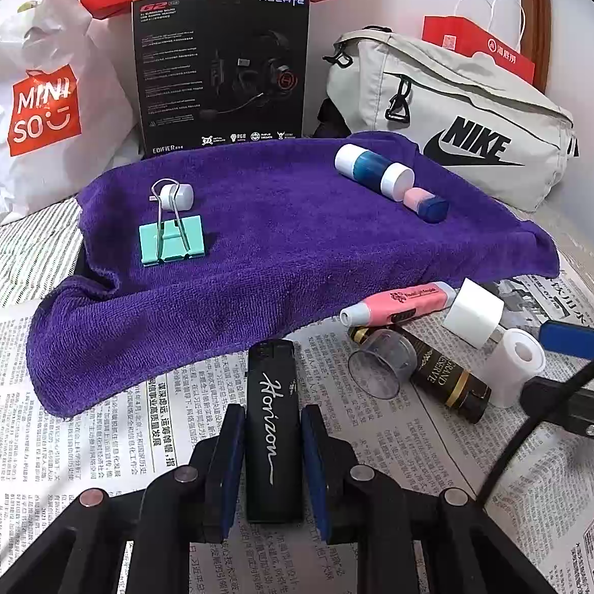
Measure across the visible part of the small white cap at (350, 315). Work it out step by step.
Physical span ≈ 1.5 cm
Edge pixels: (339, 317), (370, 312)
Apparent span = √((370 − 339)² + (317 − 312)²) = 31 px
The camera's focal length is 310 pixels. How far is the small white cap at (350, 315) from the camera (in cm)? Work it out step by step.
Depth = focal length × physical span / apparent span = 310 × 1.5 / 31 = 15.0 cm
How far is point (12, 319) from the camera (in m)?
0.157
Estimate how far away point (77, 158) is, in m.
0.250
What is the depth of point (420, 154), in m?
0.280
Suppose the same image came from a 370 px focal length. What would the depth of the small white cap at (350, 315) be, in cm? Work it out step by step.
Depth = focal length × physical span / apparent span = 370 × 1.5 / 31 = 17.9 cm
